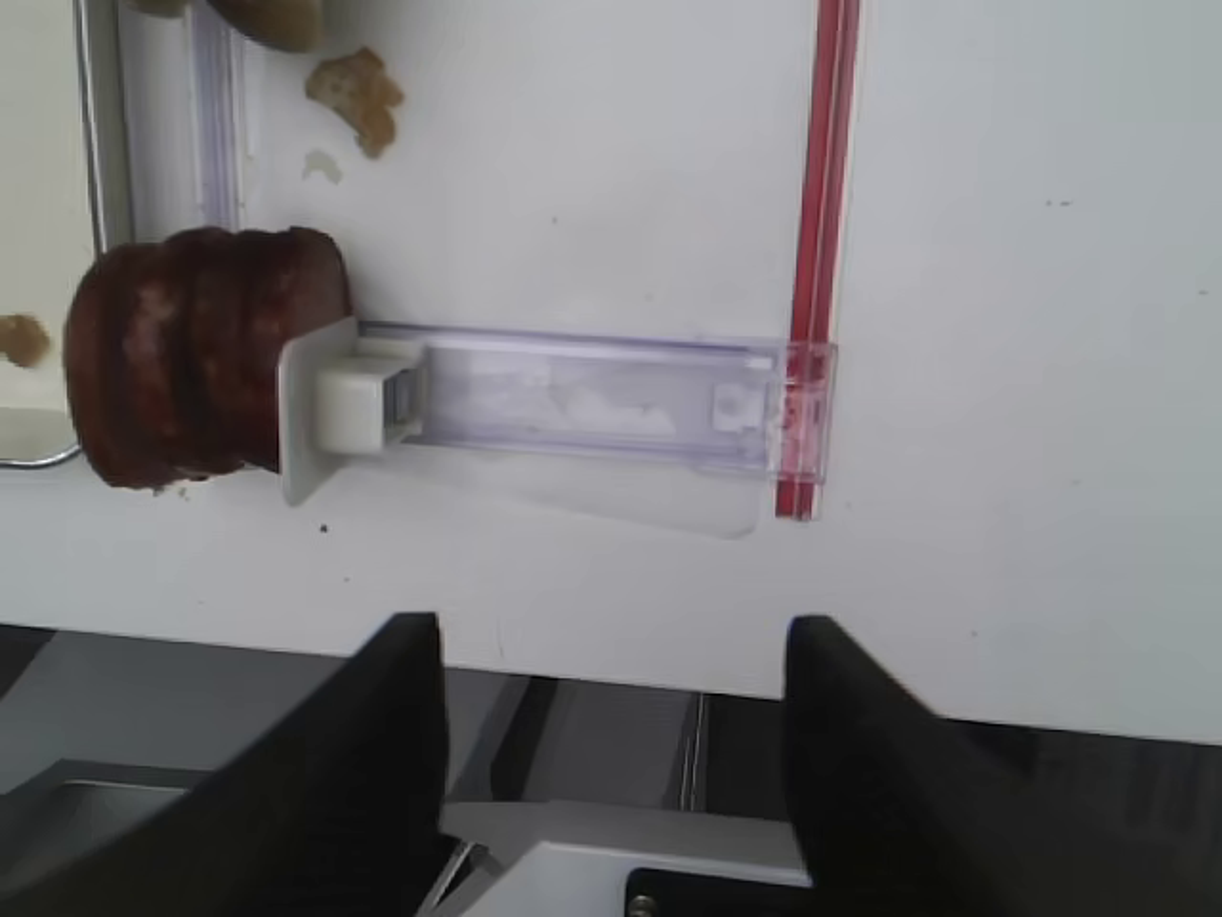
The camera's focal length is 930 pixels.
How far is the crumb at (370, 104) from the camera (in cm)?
23.7
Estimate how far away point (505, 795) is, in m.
0.57
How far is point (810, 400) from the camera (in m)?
0.25
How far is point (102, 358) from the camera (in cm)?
20.8
